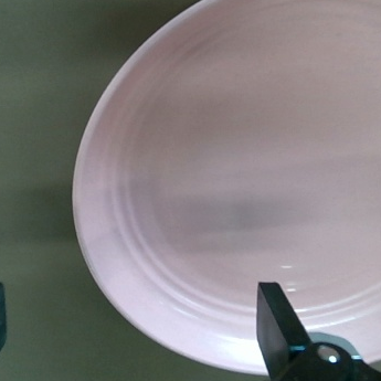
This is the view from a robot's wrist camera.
Hey, is the pink plate located at (310, 159) within 20 centimeters of your fingertips right now?
yep

